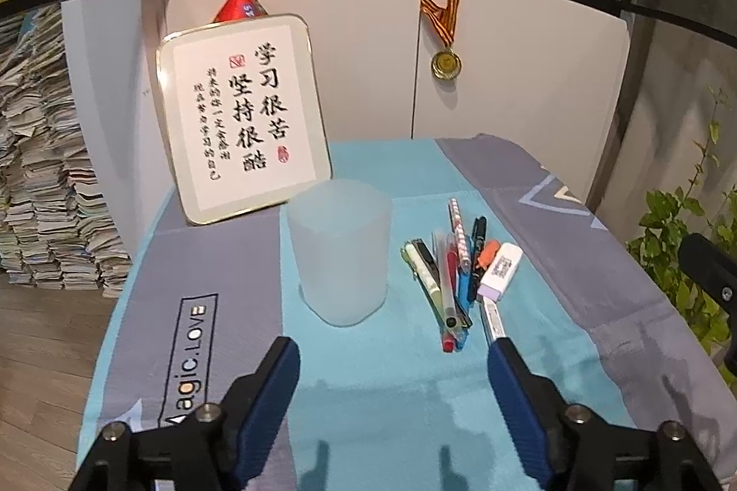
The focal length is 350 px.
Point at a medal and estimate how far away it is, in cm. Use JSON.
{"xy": [446, 62], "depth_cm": 62.5}
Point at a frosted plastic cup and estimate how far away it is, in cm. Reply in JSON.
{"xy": [341, 276], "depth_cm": 24.3}
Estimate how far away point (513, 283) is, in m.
0.326
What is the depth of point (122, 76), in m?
0.468
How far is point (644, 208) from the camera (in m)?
0.790
